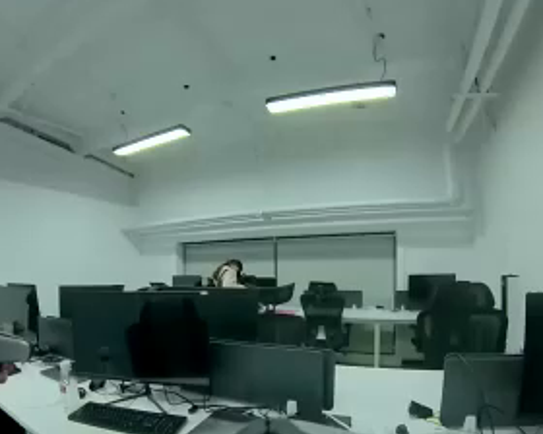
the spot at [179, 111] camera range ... 12.4 ft.
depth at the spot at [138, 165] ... 18.3 ft.
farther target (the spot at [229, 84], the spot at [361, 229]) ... The spot at [361, 229].
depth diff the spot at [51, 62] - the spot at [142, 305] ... 4.8 ft.
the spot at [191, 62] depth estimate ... 10.0 ft.
